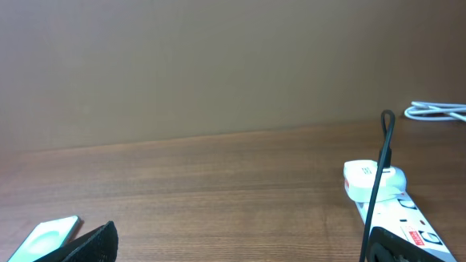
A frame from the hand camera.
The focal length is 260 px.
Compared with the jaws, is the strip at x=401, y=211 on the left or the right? Right.
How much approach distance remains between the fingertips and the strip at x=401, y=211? About 174 millimetres.
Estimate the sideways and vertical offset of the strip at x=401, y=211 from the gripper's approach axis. Right: 188 millimetres, down: 129 millimetres.
